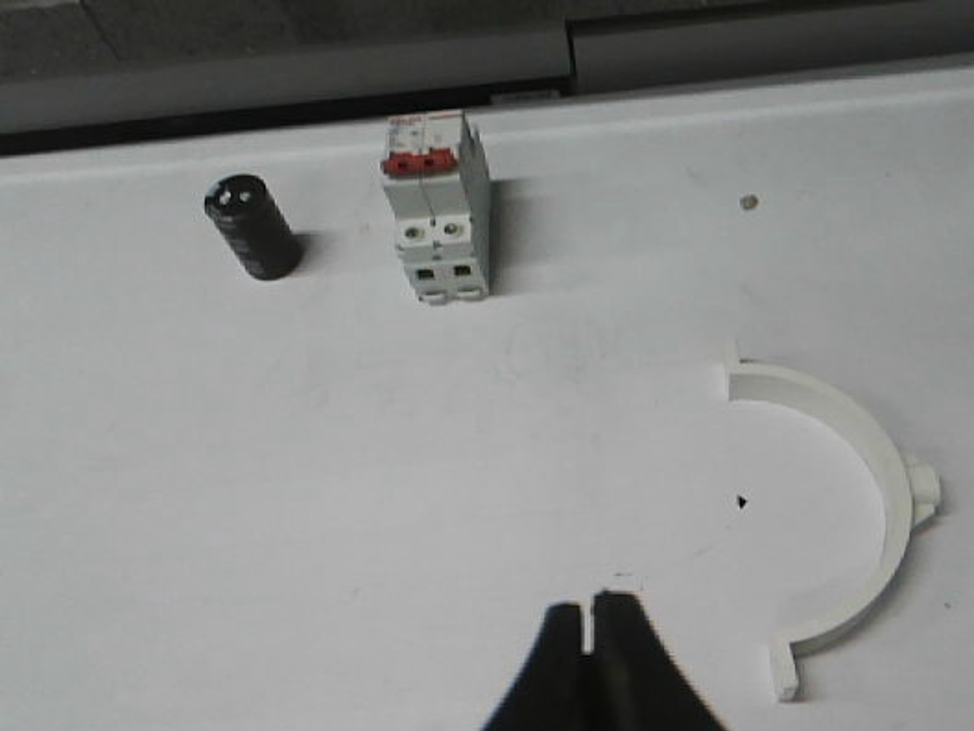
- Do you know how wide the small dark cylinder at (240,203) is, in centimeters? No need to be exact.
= 3
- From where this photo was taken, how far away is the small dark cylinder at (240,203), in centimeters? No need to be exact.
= 42
